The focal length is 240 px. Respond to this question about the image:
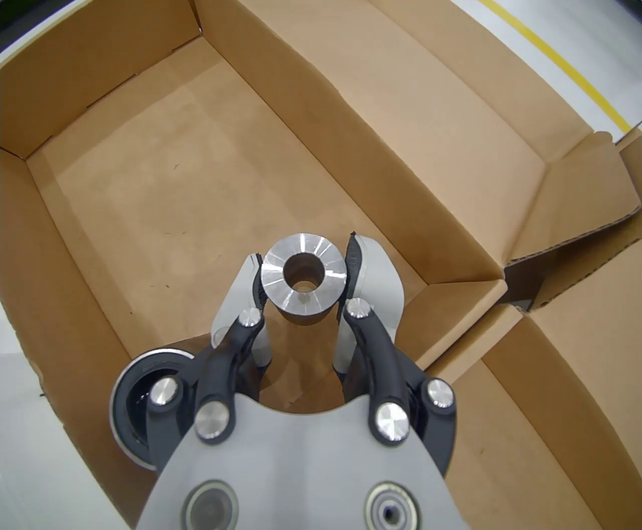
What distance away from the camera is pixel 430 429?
61 millimetres

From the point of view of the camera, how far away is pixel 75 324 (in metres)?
0.147

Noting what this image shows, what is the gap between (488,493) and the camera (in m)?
0.150

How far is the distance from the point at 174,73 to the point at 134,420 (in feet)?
0.881

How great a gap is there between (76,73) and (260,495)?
300mm

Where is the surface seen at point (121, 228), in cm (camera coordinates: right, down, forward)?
(-15.0, -2.2, 18.6)

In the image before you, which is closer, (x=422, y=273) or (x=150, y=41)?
(x=422, y=273)

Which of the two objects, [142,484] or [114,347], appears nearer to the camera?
[142,484]

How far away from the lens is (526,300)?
10.9 centimetres

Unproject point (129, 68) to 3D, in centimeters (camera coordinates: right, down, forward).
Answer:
(-16.3, -16.9, 20.2)

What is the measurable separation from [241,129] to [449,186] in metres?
0.168

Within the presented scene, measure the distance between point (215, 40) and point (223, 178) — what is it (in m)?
0.132

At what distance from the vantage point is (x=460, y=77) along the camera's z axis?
23.7 cm

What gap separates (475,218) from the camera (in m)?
0.119

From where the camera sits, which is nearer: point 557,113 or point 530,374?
point 530,374

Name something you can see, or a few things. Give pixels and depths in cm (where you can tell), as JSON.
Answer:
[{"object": "dark bearing ring", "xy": [128, 402]}, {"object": "cardboard box", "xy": [151, 165], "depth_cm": 19.5}, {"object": "metal ring", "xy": [271, 275]}]

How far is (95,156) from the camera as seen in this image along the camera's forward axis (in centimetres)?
19.7

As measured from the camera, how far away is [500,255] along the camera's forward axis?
0.373 feet
